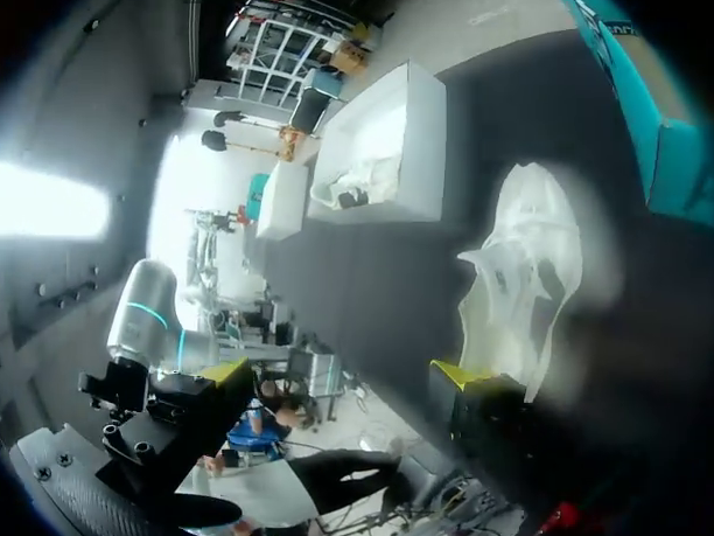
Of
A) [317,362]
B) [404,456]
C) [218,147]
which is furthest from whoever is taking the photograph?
[218,147]

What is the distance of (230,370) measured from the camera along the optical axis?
8.5cm

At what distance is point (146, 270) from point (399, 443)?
167.8cm

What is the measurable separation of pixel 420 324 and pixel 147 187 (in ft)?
16.116

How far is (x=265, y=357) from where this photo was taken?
2034 millimetres

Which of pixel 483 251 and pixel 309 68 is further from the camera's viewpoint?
pixel 309 68

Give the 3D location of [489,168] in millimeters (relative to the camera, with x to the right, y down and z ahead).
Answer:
(195, -145, 303)

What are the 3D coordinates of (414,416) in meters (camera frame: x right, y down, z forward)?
(0.107, 0.263, 0.375)

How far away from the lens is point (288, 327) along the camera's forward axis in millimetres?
2395

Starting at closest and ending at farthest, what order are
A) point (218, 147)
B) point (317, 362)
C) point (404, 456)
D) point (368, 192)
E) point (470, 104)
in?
1. point (470, 104)
2. point (368, 192)
3. point (404, 456)
4. point (317, 362)
5. point (218, 147)

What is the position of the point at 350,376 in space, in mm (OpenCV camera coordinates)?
(-47, 909, 1927)

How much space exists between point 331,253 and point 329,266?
0.129ft

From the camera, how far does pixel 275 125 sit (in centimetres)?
397.7

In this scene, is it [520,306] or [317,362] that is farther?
[317,362]

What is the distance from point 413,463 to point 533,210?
112.1 centimetres

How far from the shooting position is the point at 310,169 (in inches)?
39.76

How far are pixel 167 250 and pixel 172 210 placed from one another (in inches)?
28.13

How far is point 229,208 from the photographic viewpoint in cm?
382.7

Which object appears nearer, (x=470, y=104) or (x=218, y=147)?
(x=470, y=104)

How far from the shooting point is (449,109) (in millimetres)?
365

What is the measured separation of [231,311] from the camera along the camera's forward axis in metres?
3.681

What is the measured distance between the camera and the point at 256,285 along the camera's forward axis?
404.1 centimetres
